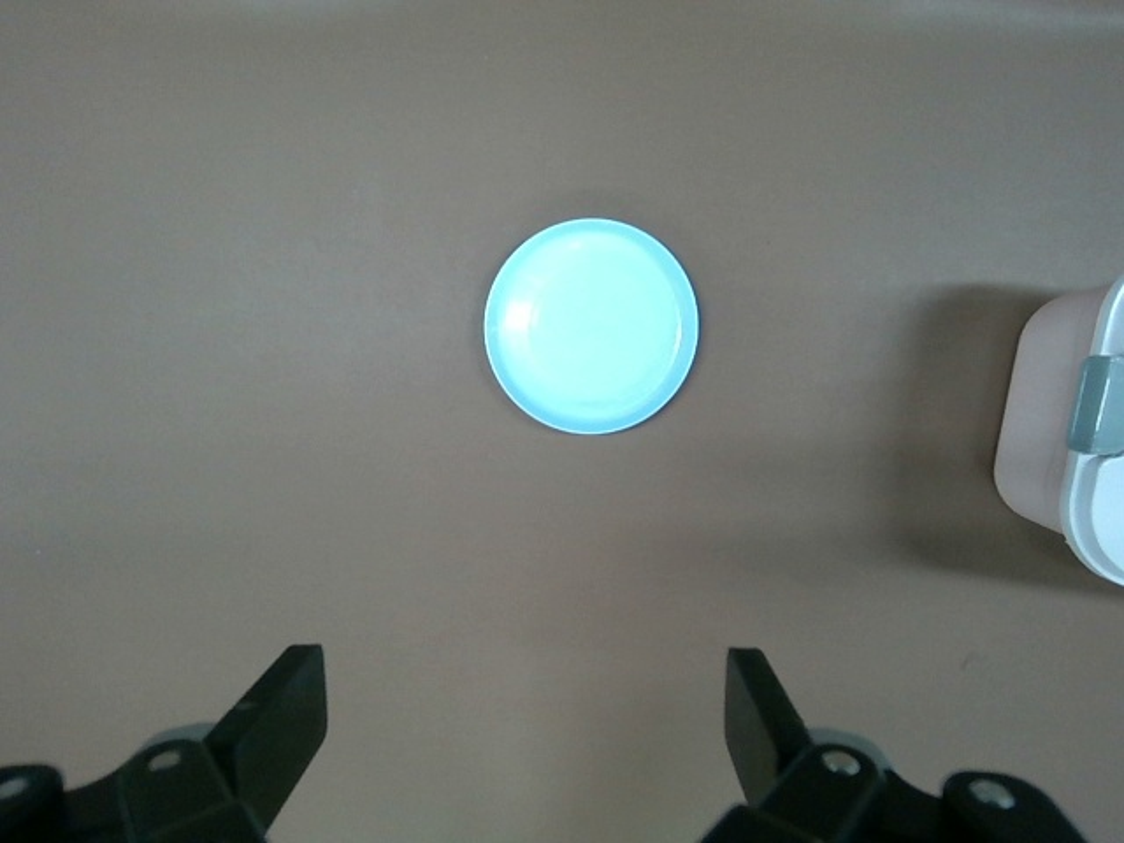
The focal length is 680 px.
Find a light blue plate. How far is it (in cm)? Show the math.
Pixel: (590, 315)
Opposite edges: (485, 326), (698, 326)
Span in the image = 698 - 485 = 213 px
Actual span: about 18.5 cm
Depth = focal length * actual span / span in the image = 680 * 18.5 / 213 = 59.1 cm
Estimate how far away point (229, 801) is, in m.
0.091
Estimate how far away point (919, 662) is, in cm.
62.1
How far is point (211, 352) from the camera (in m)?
0.626
